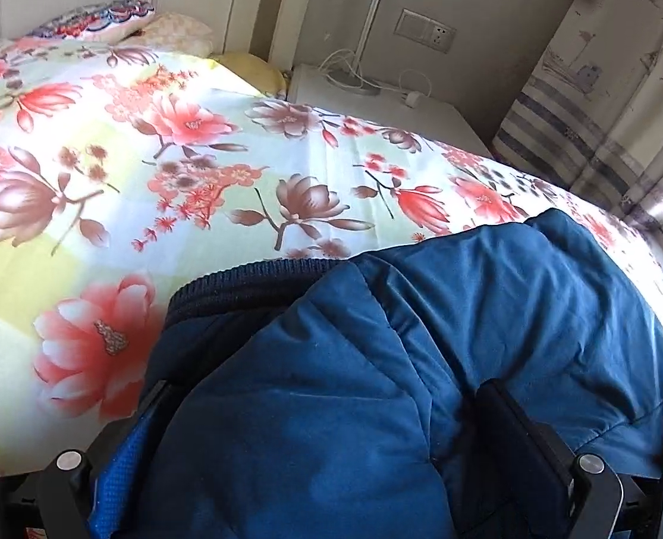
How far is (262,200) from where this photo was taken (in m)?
0.246

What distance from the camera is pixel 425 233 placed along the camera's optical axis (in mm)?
271

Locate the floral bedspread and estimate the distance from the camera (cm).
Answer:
(80, 160), 19.0 cm

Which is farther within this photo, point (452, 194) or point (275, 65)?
point (275, 65)

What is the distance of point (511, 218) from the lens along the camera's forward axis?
335 mm

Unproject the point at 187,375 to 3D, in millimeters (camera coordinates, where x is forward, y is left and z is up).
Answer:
(109, 47, -34)

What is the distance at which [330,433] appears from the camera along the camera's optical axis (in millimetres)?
82

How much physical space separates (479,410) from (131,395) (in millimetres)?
142

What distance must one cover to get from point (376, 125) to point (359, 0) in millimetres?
725

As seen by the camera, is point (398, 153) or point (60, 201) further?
point (398, 153)

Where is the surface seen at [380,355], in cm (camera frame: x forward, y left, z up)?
(9.9, -1.4, -2.4)

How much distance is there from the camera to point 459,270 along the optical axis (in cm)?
12.8

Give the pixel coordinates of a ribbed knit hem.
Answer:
(247, 279)

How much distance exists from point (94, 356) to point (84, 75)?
0.788ft

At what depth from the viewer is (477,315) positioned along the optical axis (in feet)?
0.402

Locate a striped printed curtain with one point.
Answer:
(645,70)

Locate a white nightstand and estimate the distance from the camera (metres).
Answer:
[378, 100], 0.864 metres

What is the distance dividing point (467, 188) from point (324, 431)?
0.323m

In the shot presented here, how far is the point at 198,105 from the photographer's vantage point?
310 mm

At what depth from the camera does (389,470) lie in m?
0.081
